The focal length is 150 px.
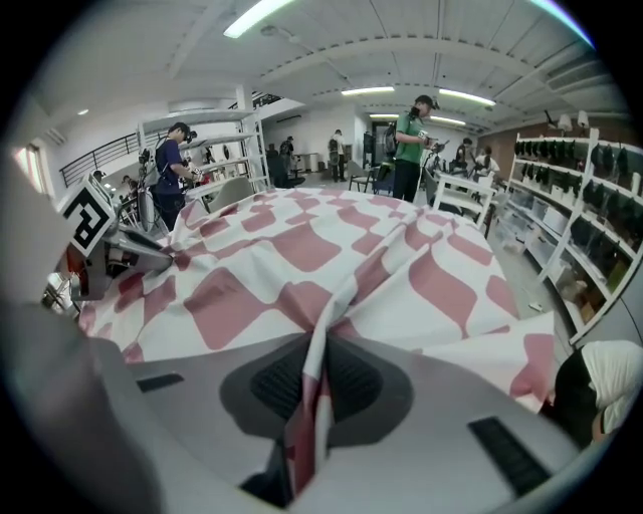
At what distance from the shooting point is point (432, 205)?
1.35 metres

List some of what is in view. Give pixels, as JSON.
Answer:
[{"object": "tablecloth", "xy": [300, 251]}]

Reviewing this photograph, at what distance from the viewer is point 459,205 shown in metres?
1.21

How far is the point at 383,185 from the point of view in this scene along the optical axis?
2617 mm

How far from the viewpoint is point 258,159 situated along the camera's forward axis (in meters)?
2.76

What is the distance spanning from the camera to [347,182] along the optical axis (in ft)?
15.47

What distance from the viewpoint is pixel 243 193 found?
1280 millimetres

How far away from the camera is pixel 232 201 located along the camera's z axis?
122.2 centimetres

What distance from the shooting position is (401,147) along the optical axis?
1.44 meters
